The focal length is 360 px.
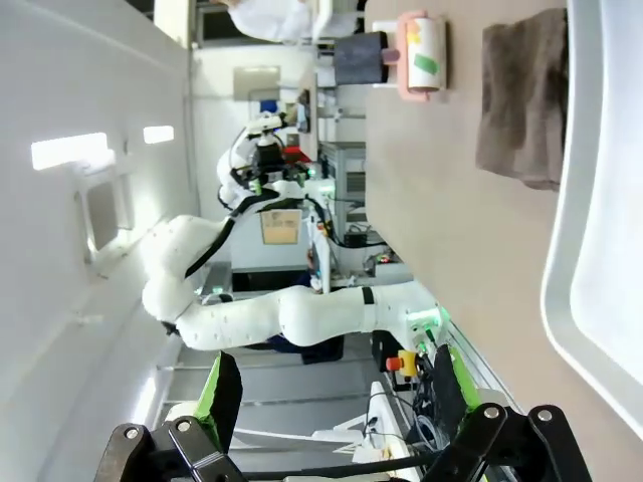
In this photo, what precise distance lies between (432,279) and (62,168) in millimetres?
2534

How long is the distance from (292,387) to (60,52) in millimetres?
3550

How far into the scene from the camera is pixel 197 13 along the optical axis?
170.78 inches

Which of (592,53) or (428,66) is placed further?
(428,66)

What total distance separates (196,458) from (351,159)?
2.38 meters

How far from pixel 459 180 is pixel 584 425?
348 mm

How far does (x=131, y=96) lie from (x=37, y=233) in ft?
6.40

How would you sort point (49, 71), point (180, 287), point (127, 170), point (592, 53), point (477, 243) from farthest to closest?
point (127, 170)
point (49, 71)
point (180, 287)
point (477, 243)
point (592, 53)

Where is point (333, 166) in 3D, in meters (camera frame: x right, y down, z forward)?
(0.074, -0.537, 2.351)

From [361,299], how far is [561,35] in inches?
27.88

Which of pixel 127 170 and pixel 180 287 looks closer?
pixel 180 287

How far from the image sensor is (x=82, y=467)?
5.816ft

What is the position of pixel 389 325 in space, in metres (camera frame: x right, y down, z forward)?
(0.164, 0.187, 0.867)

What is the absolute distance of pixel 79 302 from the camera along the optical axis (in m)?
2.22

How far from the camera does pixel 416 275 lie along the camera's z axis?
0.66m

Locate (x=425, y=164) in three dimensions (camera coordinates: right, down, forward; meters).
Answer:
(0.173, -0.141, 0.585)

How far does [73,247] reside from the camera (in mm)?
2194

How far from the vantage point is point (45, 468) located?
4.565 ft

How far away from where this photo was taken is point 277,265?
5461 millimetres

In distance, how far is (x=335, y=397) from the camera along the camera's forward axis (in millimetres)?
3295

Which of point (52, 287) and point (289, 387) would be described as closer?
point (52, 287)

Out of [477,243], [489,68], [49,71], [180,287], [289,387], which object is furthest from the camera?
[289,387]

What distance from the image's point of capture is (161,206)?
394.7 cm
